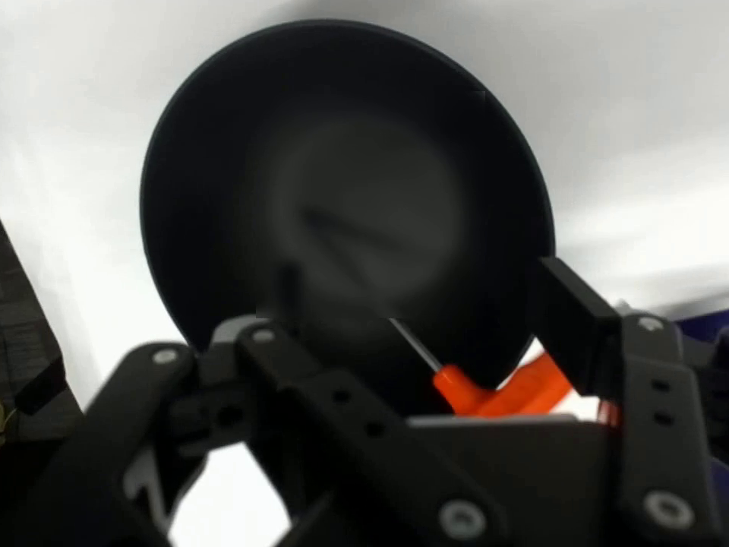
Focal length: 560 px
Who's closer to the camera, the spot at pixel 148,55 or the spot at pixel 675,213? the spot at pixel 675,213
Who's closer to the camera, the spot at pixel 345,180 or the spot at pixel 564,295? the spot at pixel 564,295
How far is the round bowl seen at 343,83 from where the picture was taken? A rough figure will do. about 0.27 m
Between the round bowl seen at 343,83 and the spot at pixel 675,213, how far is it? A rough figure will do. about 0.17 m
Taking depth into account, what's the distance between the spot at pixel 148,55 and the spot at pixel 632,232? A rough figure will do. about 0.30 m
Camera distance of the spot at pixel 632,232? A rough figure will do. about 0.27 m
